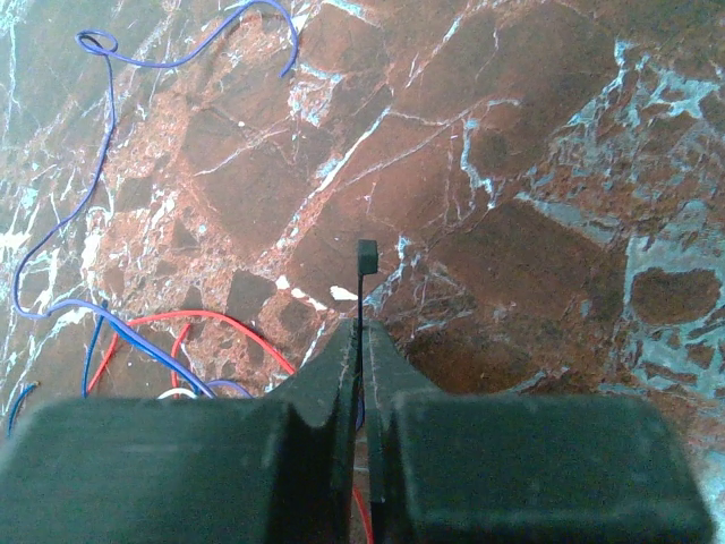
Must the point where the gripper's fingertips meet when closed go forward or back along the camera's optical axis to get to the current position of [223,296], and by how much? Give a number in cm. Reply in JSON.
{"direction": "forward", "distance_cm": 4.8}

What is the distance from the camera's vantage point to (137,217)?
23.8 centimetres

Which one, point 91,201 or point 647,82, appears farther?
point 91,201

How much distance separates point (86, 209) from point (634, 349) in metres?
0.288

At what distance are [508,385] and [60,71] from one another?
0.361m

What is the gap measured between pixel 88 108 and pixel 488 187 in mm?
270

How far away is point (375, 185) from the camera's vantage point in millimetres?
167

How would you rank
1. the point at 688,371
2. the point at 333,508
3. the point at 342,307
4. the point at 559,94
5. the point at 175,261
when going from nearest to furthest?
the point at 333,508 → the point at 688,371 → the point at 559,94 → the point at 342,307 → the point at 175,261

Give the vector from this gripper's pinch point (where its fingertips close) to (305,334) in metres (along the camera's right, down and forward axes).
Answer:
(-0.018, 0.005, 0.023)

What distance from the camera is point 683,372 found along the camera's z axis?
112mm

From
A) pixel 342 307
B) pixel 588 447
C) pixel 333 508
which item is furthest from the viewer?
pixel 342 307

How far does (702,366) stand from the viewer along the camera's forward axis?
110mm

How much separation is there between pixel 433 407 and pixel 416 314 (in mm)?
118

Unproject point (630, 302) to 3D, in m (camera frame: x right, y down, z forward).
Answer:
(0.072, 0.007, 0.120)

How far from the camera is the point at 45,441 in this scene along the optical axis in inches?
1.25

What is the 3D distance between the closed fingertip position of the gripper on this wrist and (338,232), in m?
0.042

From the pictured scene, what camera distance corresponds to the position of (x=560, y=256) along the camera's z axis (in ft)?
0.430

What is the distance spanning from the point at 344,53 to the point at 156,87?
0.419ft

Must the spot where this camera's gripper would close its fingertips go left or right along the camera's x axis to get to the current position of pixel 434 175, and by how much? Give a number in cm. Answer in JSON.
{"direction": "right", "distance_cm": 3.0}

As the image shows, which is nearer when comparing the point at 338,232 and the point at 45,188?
the point at 338,232

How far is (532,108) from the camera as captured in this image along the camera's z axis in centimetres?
14.2

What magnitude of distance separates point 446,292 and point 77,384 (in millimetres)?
215

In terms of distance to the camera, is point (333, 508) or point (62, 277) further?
point (62, 277)

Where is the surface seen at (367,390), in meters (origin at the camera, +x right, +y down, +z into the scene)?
(0.000, 0.023, 0.088)

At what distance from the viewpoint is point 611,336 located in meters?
0.121

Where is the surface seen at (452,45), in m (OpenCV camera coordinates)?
(0.032, -0.083, 0.160)

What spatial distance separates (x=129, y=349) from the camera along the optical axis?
0.734 feet
